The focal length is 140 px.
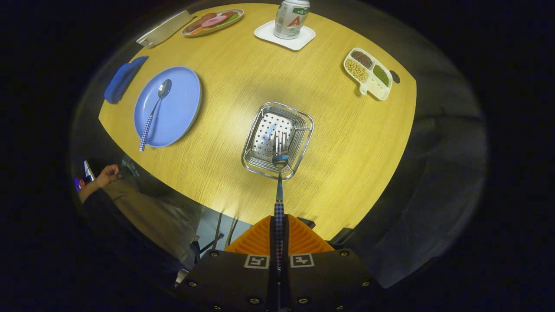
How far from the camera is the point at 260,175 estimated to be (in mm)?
290

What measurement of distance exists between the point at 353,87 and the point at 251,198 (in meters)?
0.385

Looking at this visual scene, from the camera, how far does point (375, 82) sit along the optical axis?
9.99 inches

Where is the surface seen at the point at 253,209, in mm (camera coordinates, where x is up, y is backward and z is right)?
(-127, -309, -63)

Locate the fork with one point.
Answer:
(279, 173)

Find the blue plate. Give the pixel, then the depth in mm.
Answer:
[177, 108], 226 mm

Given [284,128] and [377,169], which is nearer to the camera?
[284,128]

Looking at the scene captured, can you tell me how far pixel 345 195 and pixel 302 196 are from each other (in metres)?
0.119

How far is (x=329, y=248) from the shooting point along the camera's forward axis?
0.248 feet

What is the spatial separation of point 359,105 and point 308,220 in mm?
348

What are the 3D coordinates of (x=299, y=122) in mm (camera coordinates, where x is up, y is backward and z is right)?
(88, -268, 38)

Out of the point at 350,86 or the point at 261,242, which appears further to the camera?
the point at 350,86

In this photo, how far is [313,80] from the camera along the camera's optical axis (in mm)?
254

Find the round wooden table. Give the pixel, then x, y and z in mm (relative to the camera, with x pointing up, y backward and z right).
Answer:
(243, 65), at (234, -228, -80)

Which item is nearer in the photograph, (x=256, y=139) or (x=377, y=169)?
(x=256, y=139)

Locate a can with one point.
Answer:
[292,17]

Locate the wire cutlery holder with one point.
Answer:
(255, 161)

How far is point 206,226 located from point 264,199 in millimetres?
1149

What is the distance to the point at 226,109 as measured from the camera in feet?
0.820

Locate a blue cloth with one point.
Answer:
[122, 80]

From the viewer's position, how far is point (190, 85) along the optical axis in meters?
0.213

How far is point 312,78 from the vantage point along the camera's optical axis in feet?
0.828

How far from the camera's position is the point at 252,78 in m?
0.240
